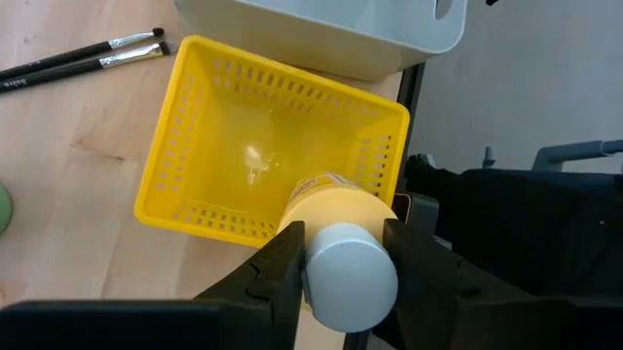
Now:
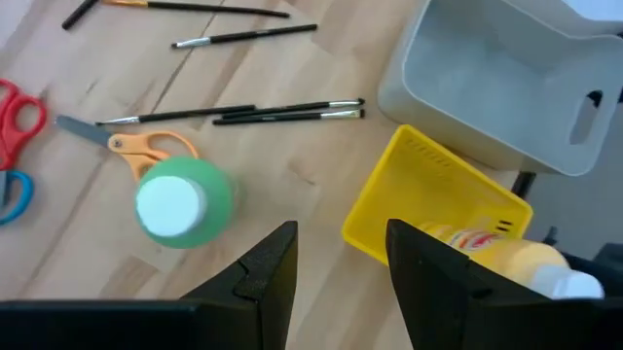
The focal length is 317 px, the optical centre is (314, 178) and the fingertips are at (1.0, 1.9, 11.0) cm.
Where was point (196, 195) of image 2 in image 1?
out of view
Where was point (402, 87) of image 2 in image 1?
out of view
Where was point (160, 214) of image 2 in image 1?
out of view
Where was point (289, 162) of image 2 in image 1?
[74, 138]
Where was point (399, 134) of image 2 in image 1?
[185, 53]
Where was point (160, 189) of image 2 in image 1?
out of view
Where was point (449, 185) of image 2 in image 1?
[311, 114]
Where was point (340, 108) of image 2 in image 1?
[127, 47]
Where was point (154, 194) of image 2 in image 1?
out of view
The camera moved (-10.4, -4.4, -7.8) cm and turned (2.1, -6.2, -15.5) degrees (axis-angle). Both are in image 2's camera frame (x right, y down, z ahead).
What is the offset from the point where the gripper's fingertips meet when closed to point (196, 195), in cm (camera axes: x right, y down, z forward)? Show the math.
In image 1: out of view, so can't triangulate
Estimated depth ≈ 14.0 cm
Right of the camera = (x - centre x) * depth / focal length = (196 - 314) * 14.0 / 317 = -5.2 cm
Down from the camera = (y - centre y) * depth / focal length = (195 - 178) * 14.0 / 317 = 0.8 cm
Offset = (right, down, depth) - fingertips = (-5.2, 0.8, 14.0) - (1.0, 1.9, 11.0) = (-6.2, -1.1, 3.0) cm
If I closed now, would that point be between the fingertips? no
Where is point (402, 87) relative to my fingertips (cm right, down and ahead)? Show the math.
In image 1: out of view, so can't triangulate
Estimated depth ≈ 25.0 cm
Right of the camera = (x - centre x) * depth / focal length = (402 - 314) * 25.0 / 317 = 6.9 cm
Down from the camera = (y - centre y) * depth / focal length = (87 - 178) * 25.0 / 317 = -7.2 cm
Offset = (right, down, depth) - fingertips = (6.9, -7.2, 25.0) - (1.0, 1.9, 11.0) = (5.9, -9.1, 14.0) cm
If I closed now, would that point be between the fingertips? no
